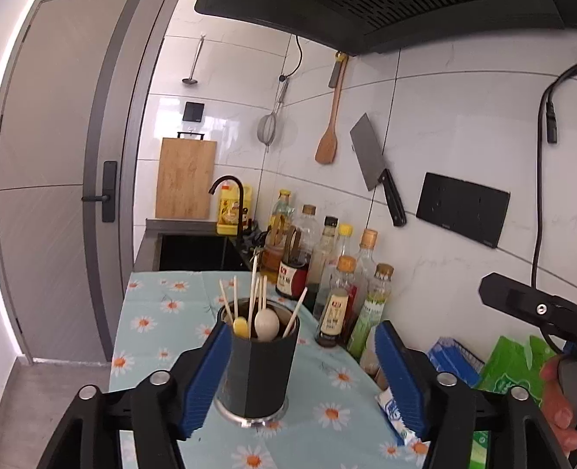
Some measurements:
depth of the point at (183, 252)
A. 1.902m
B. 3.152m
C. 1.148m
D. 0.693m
C
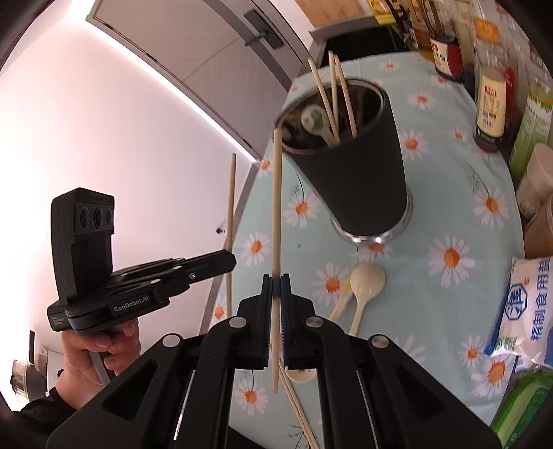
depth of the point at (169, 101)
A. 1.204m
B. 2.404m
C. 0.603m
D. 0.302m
A
